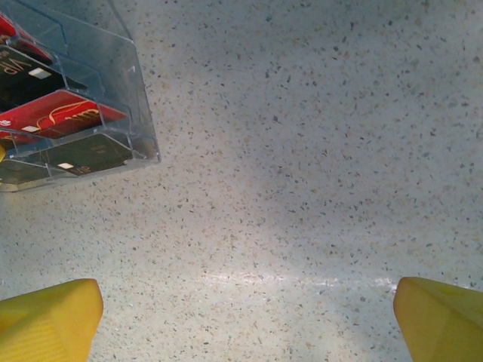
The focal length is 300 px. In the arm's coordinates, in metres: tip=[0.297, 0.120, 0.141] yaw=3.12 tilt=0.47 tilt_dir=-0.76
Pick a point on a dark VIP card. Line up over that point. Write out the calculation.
Dark VIP card: at (27, 79)
Going straight down, the gripper lands at: (310, 206)
Offset right in the picture ≈ -0.171 m
Offset up in the picture ≈ 0.090 m
Picture right, in the arm's axes = (cos(yaw), sin(yaw)) = (cos(3.12), sin(3.12)) = (-1.000, 0.022)
Picture up, in the arm's axes = (-sin(yaw), cos(yaw)) = (-0.022, -1.000)
Move = offset right * picture right + offset up * picture up = -0.171 * (-1.000, 0.022) + 0.090 * (-0.022, -1.000) = (0.169, -0.094) m
New position = tip + move = (0.297, 0.120) + (0.169, -0.094) = (0.466, 0.026) m
Distance to move = sqrt(0.169^2 + (-0.094)^2) = 0.193 m
Lined up to begin with (within 0.02 m)? 0.193 >= 0.02, so no
